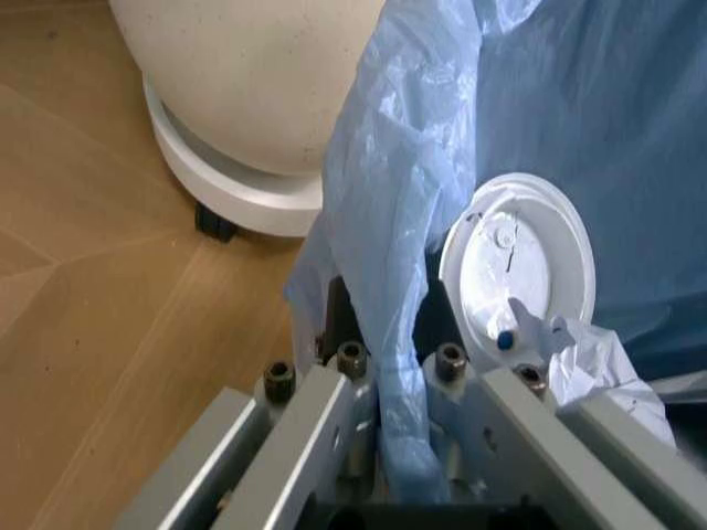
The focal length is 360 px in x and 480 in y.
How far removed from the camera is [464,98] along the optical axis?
11.1 cm

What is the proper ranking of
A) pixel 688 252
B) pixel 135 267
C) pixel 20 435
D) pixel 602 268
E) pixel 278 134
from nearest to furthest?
pixel 688 252
pixel 602 268
pixel 278 134
pixel 20 435
pixel 135 267

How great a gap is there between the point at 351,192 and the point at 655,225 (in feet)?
0.576

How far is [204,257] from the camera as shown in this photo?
0.494 m

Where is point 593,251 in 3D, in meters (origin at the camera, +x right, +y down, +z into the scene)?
(0.137, -0.006, 0.201)

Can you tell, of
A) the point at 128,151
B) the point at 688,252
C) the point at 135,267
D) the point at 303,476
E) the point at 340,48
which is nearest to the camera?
the point at 303,476

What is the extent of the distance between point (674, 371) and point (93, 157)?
0.660 meters

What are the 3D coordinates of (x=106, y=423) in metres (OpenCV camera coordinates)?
(-0.275, 0.134, 0.401)

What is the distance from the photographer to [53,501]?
1.205ft

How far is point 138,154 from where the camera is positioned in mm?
536

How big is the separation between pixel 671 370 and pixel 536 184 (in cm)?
9.9

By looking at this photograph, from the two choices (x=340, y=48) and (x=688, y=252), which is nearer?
(x=688, y=252)

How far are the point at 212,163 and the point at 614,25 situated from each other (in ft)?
1.271

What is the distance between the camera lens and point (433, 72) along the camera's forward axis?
109 millimetres

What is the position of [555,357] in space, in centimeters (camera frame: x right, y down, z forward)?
(10.6, 3.6, 18.6)

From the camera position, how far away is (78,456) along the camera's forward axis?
38.5cm

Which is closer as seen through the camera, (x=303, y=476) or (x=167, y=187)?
(x=303, y=476)

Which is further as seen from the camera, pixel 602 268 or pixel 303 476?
pixel 602 268

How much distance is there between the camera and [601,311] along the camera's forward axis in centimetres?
20.3

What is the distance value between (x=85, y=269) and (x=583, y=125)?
541mm

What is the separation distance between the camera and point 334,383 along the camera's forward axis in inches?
3.23

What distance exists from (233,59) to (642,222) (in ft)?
0.942

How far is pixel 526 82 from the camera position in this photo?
0.586 ft
